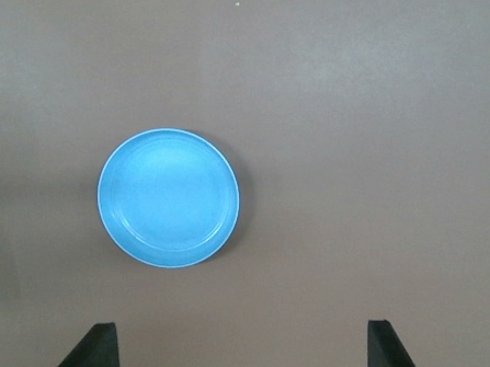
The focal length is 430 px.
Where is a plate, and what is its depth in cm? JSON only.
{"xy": [167, 186], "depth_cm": 59.7}
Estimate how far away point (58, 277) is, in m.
0.628
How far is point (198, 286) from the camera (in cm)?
62.6
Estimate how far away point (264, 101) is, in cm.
58.5
